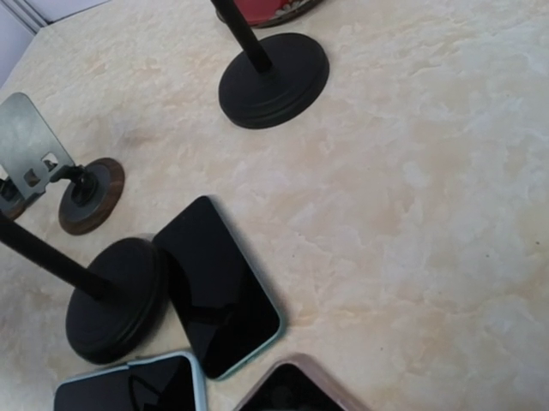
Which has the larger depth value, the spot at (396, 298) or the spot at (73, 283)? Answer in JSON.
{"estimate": "spot at (73, 283)"}

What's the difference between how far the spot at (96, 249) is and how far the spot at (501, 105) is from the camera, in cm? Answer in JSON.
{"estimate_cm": 11.4}

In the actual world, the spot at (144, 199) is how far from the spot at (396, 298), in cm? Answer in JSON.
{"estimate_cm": 25.9}

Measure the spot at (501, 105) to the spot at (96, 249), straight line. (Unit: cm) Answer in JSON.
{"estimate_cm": 38.2}

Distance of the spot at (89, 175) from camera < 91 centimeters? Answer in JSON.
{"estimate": true}

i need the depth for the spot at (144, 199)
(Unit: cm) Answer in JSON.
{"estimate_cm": 41.7}

